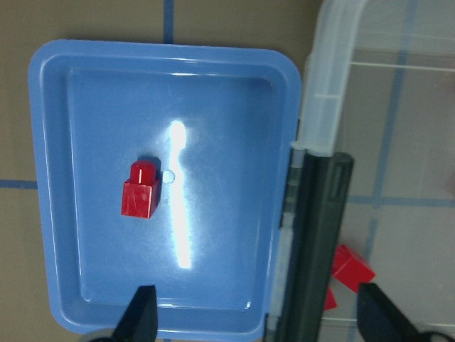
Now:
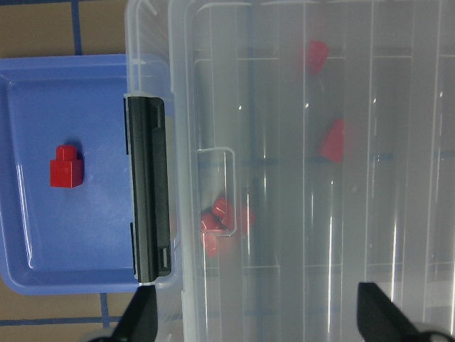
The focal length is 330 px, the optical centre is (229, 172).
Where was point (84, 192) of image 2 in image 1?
[158, 219]
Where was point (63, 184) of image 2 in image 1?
[138, 213]
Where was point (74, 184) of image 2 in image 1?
[151, 214]
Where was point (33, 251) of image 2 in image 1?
[90, 285]
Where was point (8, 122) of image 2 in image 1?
[65, 124]
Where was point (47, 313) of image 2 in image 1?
out of view
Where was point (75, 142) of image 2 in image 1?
[152, 156]
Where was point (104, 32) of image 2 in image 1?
[206, 11]
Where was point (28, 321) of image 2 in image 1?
out of view
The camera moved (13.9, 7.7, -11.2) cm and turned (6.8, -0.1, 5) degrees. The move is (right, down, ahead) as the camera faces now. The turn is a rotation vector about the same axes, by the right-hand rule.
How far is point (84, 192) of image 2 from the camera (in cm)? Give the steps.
Match in image 1: (158, 219)
Lens distortion: small
Without the rotation = (158, 219) rotated by (-6.8, 0.1, -5) degrees = (163, 266)
Disparity in x = 163 - 84 = 79 px
Pixels from centre = 163 - 229 = -66 px
Depth = (focal length · move right - pixels from centre · move ahead) / disparity = (330 · 13.9 - (-66) · (-11.2)) / 79 = (4587 - 739.2) / 79 = 3847.8 / 79 = 48.7 cm
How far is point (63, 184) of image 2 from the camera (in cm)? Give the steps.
Match in image 1: (138, 213)
Lens distortion: small
Without the rotation = (138, 213) rotated by (-6.8, 0.1, -5) degrees = (142, 262)
Disparity in x = 142 - 63 = 79 px
Pixels from centre = 142 - 229 = -87 px
Depth = (focal length · move right - pixels from centre · move ahead) / disparity = (330 · 13.9 - (-87) · (-11.2)) / 79 = (4587 - 974.4) / 79 = 3612.6 / 79 = 45.7 cm
